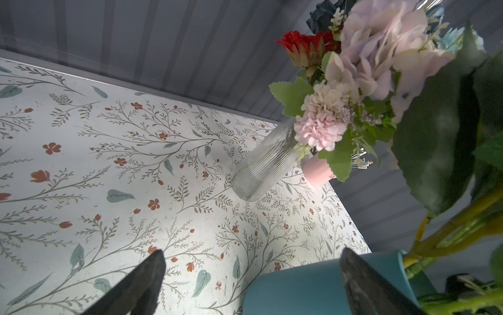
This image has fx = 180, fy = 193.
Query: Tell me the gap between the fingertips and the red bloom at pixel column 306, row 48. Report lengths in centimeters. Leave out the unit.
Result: 22
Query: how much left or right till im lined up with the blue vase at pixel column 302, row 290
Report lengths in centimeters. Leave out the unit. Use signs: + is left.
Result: -6
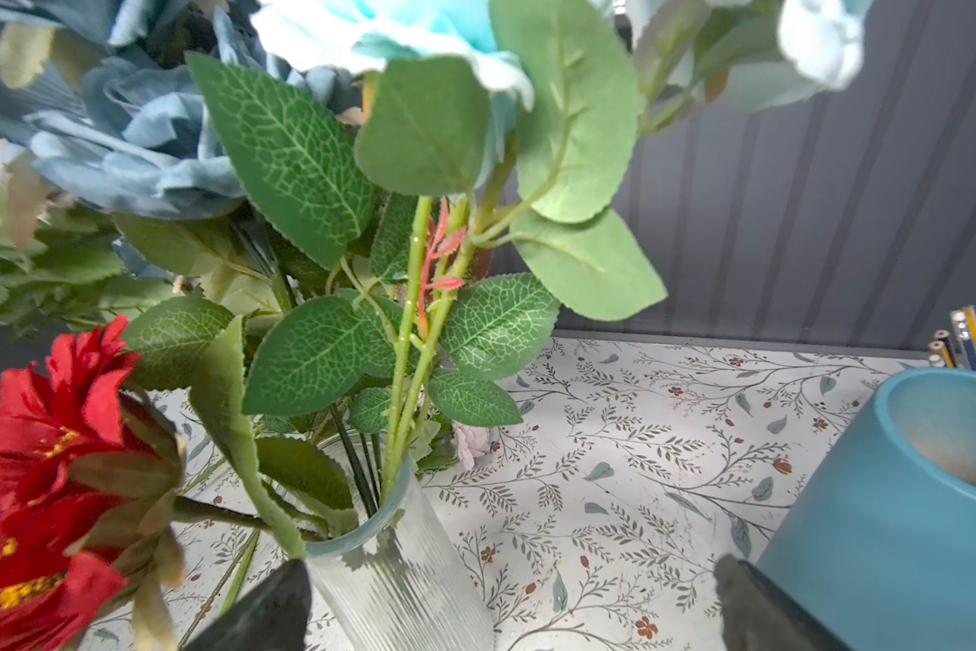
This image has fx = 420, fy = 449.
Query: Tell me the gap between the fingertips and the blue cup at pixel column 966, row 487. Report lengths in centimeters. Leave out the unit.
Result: 17
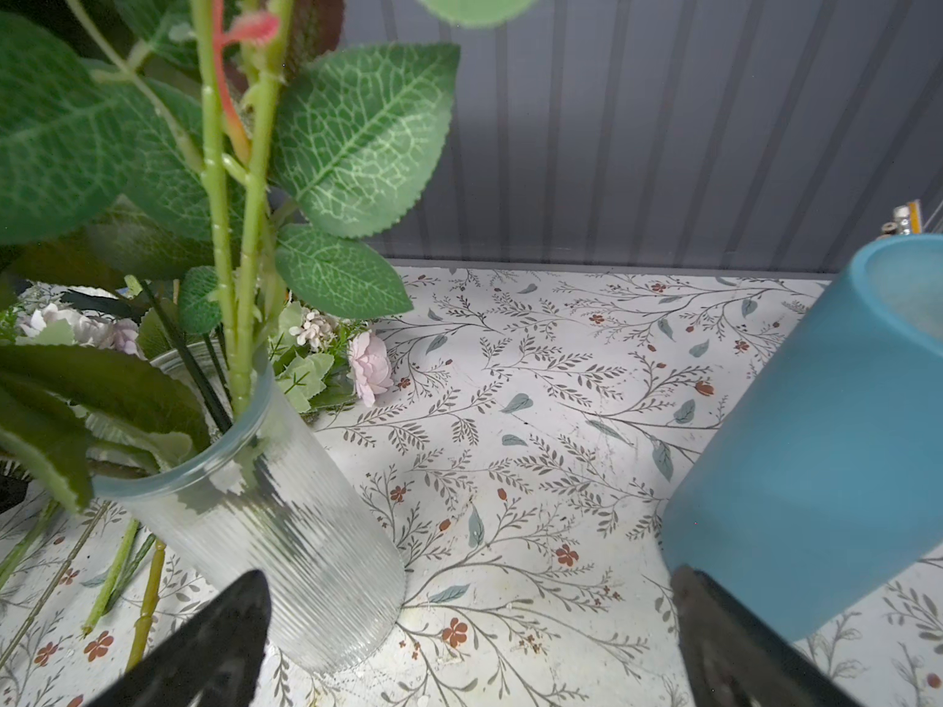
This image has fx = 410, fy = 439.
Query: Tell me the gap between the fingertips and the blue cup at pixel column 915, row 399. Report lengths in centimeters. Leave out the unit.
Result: 14
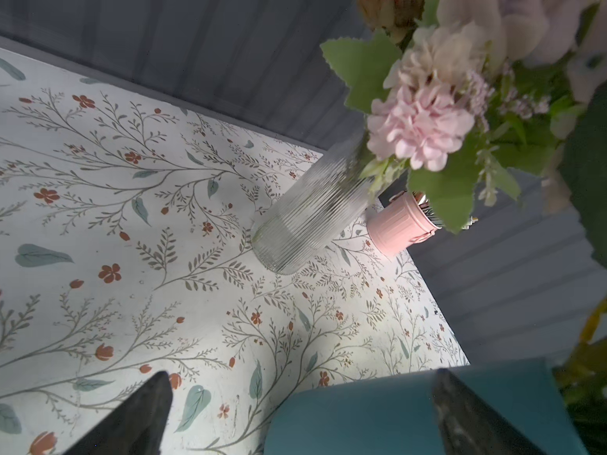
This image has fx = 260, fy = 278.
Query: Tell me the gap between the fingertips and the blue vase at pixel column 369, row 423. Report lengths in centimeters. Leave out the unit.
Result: 11
